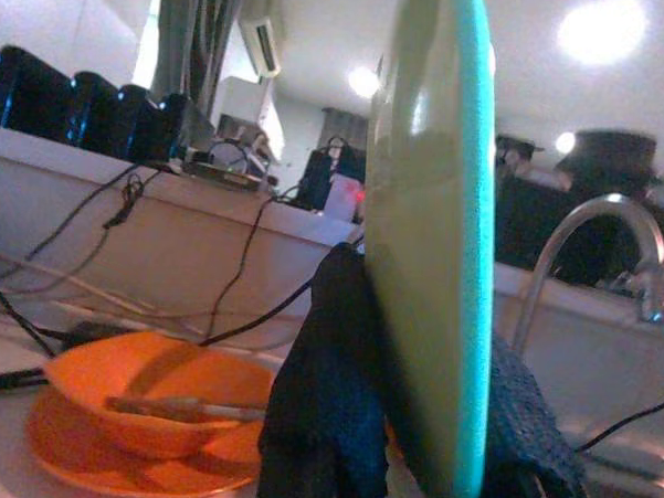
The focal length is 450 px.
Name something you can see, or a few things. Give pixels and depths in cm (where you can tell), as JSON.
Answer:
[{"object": "faucet", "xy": [652, 279], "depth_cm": 38.5}, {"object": "plate", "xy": [433, 200]}]

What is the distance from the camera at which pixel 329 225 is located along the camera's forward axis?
57.2 cm

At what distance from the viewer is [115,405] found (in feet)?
1.286

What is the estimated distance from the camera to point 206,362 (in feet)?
1.587

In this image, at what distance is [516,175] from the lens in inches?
27.21

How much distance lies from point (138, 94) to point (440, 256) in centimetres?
64.9

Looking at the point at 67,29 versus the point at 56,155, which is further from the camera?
the point at 67,29

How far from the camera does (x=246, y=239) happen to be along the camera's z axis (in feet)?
1.902

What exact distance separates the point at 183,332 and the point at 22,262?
219 millimetres

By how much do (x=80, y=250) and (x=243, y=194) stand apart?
0.223 metres

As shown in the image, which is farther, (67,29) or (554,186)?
(67,29)

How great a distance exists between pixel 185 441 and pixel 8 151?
43.8cm

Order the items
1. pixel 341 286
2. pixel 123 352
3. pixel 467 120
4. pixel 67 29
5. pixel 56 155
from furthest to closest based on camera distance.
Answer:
pixel 67 29 → pixel 56 155 → pixel 123 352 → pixel 341 286 → pixel 467 120

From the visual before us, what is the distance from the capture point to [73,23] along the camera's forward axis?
0.939 m

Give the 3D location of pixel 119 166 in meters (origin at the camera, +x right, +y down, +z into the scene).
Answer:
(-0.262, -0.102, 0.552)

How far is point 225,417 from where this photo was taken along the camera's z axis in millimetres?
364

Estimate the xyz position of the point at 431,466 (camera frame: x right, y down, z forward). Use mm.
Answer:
(13, 30, 60)

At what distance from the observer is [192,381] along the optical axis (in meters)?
0.463
